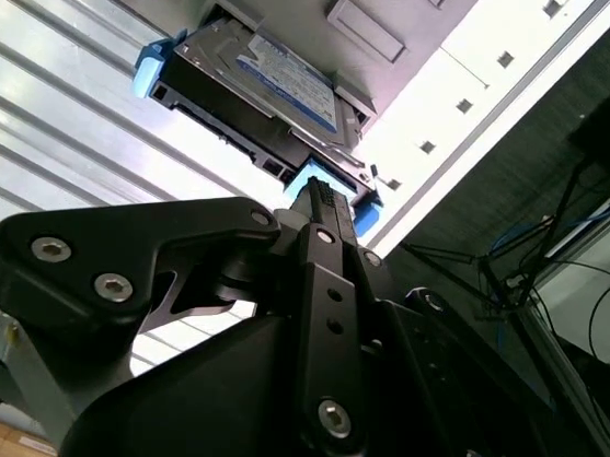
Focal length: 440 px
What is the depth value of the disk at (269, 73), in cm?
21.7
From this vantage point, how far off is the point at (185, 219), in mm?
101
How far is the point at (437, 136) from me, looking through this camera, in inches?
13.4
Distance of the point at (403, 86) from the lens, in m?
0.312
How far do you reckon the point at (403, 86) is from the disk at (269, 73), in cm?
13.2
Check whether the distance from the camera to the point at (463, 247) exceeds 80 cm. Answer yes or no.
yes
